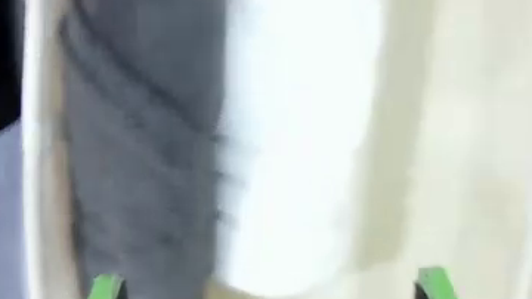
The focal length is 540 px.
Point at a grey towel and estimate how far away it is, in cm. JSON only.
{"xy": [144, 21], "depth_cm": 21.9}
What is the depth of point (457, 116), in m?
0.30
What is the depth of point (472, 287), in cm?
28.8
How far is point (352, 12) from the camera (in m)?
0.24
